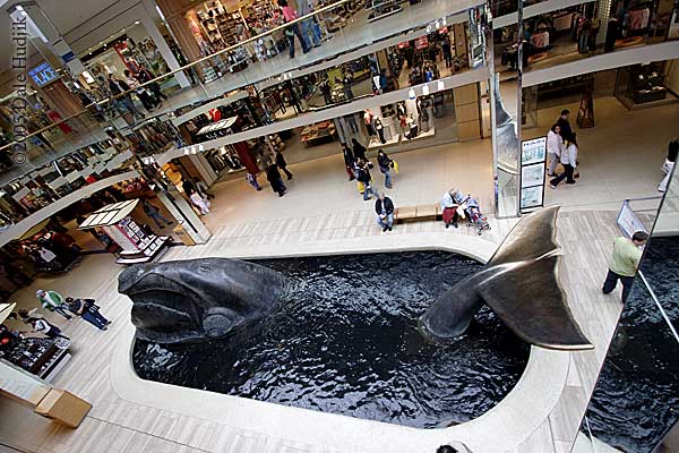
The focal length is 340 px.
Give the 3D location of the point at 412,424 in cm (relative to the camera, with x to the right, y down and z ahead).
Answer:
(119, 322, 560)

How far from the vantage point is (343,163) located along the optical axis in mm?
14227

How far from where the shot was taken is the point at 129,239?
1226 cm

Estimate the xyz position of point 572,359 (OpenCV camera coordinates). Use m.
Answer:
(3.70, 2.12, 5.48)

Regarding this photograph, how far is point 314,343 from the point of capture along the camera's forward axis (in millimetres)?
7336

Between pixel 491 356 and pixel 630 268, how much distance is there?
257 centimetres

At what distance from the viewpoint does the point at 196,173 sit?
16500mm

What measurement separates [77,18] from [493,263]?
55.0 feet

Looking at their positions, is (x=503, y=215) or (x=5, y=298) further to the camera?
(x=5, y=298)

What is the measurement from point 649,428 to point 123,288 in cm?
939

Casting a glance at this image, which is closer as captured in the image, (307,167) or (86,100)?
(86,100)

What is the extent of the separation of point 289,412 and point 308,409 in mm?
352

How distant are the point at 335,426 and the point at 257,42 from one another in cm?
1056

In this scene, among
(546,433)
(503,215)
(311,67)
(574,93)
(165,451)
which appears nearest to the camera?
(546,433)

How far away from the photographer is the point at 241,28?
49.8ft

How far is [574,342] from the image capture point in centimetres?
393

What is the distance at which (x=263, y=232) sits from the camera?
11820 millimetres

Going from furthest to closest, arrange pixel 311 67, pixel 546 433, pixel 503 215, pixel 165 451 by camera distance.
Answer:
pixel 311 67 → pixel 503 215 → pixel 165 451 → pixel 546 433

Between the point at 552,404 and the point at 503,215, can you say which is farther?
the point at 503,215

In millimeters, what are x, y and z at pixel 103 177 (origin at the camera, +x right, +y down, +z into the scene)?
(-8241, -1719, 12008)

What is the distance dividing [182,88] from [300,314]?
32.0 feet

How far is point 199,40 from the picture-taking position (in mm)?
15102

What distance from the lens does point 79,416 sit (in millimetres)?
7738
